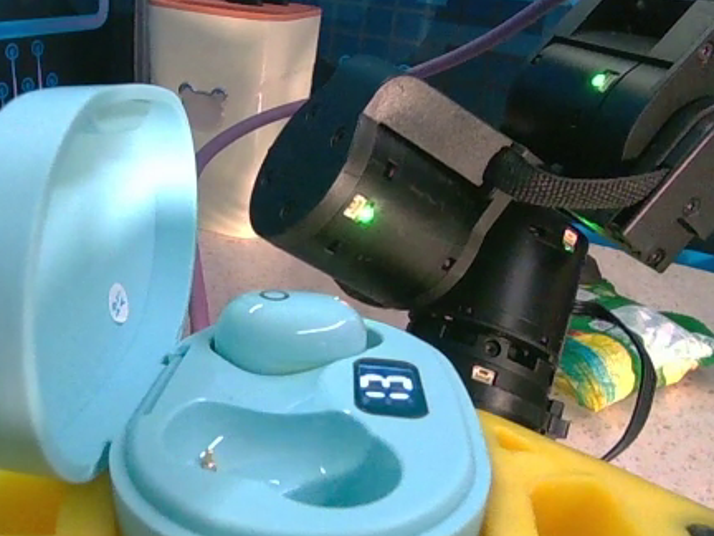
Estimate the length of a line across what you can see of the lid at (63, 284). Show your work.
Actual size ~ 3.6 cm
Opposite edges: (40, 473), (88, 86)
Size in pixels = sqrt((88 - 40)**2 + (473 - 86)**2) = 390 px
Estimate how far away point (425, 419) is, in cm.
6.8
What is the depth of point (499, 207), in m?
0.213
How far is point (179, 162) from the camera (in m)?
0.092
